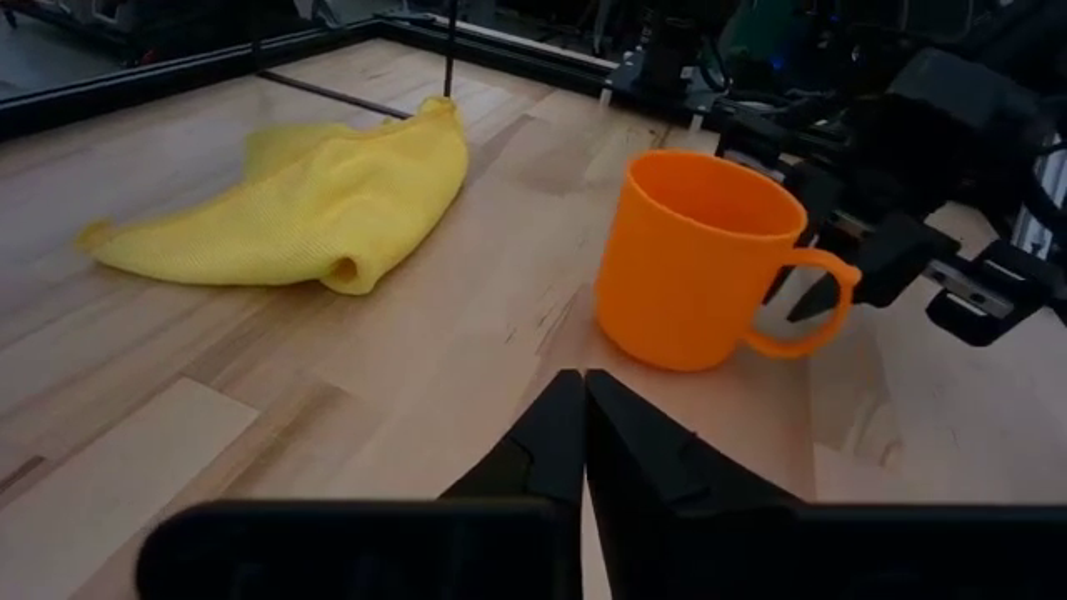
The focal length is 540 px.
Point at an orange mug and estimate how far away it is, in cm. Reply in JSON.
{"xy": [664, 272], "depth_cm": 25.1}
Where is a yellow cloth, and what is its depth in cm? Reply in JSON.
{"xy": [345, 192], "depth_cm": 31.7}
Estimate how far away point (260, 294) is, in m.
0.283
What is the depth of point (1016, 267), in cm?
25.6
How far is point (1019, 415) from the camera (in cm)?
31.0
